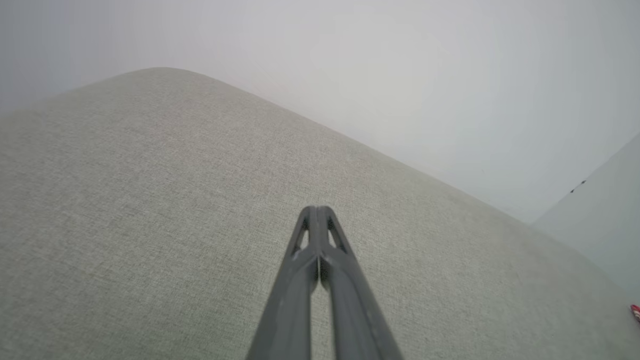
Looking at point (x=239, y=59) and point (x=529, y=359), the camera sits closer to point (x=529, y=359).
Point (x=369, y=160) is more remote from the camera than point (x=350, y=190) by 10 cm.
